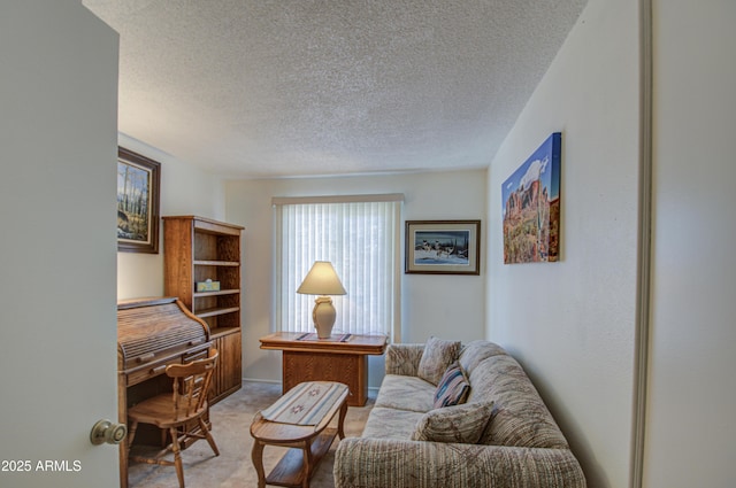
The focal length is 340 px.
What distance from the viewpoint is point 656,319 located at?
2.99 ft

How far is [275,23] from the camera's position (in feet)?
4.58

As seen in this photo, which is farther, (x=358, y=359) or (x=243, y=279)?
(x=243, y=279)

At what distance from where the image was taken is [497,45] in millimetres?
1533

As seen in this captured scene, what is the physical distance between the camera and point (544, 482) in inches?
45.8

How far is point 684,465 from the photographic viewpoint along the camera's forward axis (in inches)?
31.3

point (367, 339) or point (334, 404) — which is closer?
point (334, 404)

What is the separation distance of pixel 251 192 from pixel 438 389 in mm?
3171

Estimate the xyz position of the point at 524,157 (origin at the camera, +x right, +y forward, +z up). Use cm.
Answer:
(99, 214, 55)

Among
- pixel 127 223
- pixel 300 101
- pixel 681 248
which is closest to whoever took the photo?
pixel 681 248

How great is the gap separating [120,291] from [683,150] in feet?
11.3

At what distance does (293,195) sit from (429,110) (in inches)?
91.3

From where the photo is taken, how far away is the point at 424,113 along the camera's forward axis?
2.29 metres

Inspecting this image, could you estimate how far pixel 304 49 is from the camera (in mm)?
1576

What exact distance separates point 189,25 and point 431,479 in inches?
79.9

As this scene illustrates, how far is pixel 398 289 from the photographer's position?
3.79 meters

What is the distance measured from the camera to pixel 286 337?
3.64 metres

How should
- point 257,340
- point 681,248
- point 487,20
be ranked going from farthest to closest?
point 257,340 > point 487,20 > point 681,248

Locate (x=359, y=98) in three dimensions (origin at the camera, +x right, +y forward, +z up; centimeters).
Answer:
(-5, 207, 89)

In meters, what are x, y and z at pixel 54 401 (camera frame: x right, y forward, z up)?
(-0.69, 0.75, -0.35)

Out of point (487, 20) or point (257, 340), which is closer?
point (487, 20)

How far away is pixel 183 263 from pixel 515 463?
3024mm

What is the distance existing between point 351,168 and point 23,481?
3338 millimetres
